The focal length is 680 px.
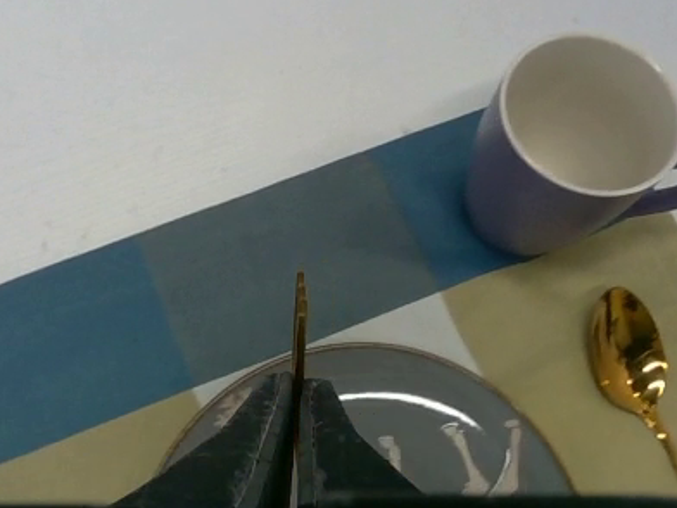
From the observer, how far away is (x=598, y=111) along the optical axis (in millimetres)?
332

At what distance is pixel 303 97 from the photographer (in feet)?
1.336

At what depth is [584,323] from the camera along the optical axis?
0.363 metres

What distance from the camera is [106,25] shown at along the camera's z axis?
41.7cm

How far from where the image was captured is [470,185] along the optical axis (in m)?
0.357

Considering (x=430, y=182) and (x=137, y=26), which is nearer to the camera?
(x=430, y=182)

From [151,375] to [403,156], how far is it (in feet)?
0.610

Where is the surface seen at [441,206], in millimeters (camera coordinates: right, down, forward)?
(57, -26, 383)

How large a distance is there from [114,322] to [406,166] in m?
0.182

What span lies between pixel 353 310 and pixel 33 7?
27.1 cm

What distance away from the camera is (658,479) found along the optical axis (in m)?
0.337

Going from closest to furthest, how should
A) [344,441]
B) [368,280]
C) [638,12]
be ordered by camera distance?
[344,441] → [368,280] → [638,12]

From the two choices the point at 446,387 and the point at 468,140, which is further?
the point at 468,140

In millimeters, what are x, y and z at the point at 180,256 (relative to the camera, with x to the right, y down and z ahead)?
(-84, 2, 359)

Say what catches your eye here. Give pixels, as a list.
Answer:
- gold fork [299,306]

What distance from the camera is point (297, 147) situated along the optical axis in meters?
0.394

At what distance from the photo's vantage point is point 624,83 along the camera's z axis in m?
0.318

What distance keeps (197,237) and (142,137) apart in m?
0.072
